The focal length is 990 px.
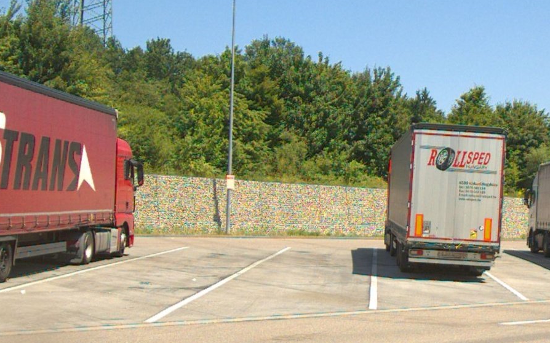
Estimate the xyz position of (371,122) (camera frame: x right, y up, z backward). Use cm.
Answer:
(583, 286, -5986)

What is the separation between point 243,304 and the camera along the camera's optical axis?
18.5 m

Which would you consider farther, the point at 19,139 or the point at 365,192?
the point at 365,192

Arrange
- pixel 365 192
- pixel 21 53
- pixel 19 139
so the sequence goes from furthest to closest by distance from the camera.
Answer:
pixel 365 192 → pixel 21 53 → pixel 19 139

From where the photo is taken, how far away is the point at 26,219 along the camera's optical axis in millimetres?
21873

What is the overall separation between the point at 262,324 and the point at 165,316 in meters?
1.90

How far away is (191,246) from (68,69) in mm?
12539

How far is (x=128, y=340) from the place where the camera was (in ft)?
43.3

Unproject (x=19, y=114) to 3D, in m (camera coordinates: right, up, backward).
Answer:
(-5.21, 1.11, -21.32)

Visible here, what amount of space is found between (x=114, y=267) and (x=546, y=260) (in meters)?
18.7

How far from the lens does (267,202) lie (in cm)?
5089

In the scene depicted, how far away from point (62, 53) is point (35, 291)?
29259mm

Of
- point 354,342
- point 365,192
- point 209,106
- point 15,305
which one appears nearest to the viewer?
point 354,342

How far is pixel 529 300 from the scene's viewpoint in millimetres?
21596

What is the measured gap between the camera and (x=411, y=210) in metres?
26.5

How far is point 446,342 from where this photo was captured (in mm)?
12835

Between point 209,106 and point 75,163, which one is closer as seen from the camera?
point 75,163

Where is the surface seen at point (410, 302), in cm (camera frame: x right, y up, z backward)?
(278, -257, -2027)

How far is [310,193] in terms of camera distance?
52870 millimetres

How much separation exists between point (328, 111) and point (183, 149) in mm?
10513

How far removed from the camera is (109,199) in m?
28.2

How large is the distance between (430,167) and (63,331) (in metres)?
14.0

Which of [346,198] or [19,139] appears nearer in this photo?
[19,139]
